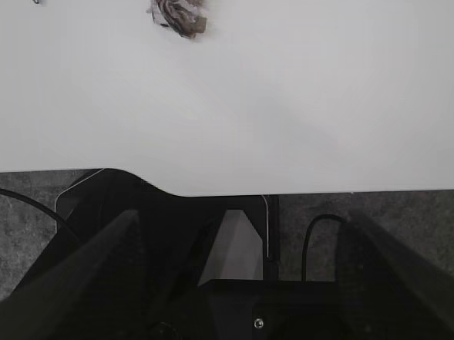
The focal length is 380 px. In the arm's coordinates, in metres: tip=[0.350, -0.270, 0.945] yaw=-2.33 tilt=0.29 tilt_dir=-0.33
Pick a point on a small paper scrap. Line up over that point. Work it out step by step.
Small paper scrap: at (176, 1)
Spot straight below the gripper: (260, 139)
Error right in the picture ≈ -0.056 m
Error up in the picture ≈ 0.096 m
Picture right, in the arm's axes = (cos(yaw), sin(yaw)) = (cos(-2.33), sin(-2.33)) = (-0.688, -0.725)
Picture up, in the arm's axes = (-sin(yaw), cos(yaw)) = (0.725, -0.688)
Move = error right · picture right + error up · picture up = -0.056 · (-0.688, -0.725) + 0.096 · (0.725, -0.688) = (0.108, -0.025) m
New position = tip + move = (0.350, -0.270) + (0.108, -0.025) = (0.458, -0.295) m
Length of the move = √(0.108² + (-0.025)²) = 0.111 m
Lined up to begin with (within 0.02 m)? 0.111 ≥ 0.02, so no
